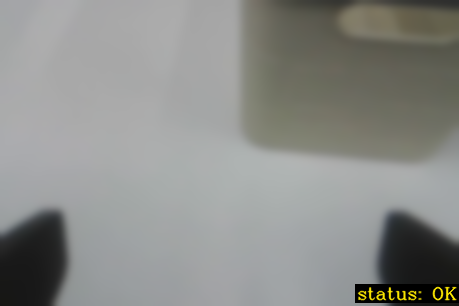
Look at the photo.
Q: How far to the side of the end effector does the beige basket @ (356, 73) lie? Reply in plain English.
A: Measured sideways from the fingers, the position of the beige basket @ (356, 73) is 11.4cm to the right.
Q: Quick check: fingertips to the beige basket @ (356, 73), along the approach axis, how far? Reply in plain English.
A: Along where the gripper points, the separation between its tips and the beige basket @ (356, 73) is 23.5cm.
